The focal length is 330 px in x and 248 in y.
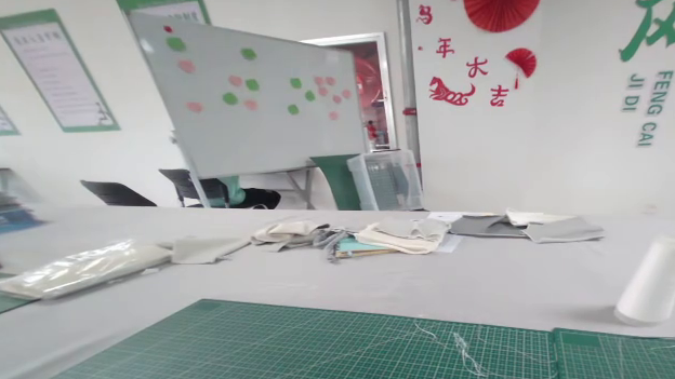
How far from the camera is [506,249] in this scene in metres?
0.705

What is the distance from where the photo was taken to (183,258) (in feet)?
3.252

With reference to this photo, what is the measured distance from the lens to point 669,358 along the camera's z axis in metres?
0.261

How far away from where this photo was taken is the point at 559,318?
0.391 m

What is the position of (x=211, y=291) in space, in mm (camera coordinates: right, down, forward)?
(-247, 270, 716)

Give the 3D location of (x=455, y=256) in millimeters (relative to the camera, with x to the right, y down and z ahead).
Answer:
(260, 188, 710)

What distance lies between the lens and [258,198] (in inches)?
184.71

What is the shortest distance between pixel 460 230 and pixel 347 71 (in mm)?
2471

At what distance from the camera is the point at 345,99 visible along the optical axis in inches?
120.13

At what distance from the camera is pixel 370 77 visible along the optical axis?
3.411m

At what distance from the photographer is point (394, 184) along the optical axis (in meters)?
2.876

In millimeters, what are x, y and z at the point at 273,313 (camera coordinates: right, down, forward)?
(-111, 272, 567)

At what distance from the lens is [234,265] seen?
89.6cm
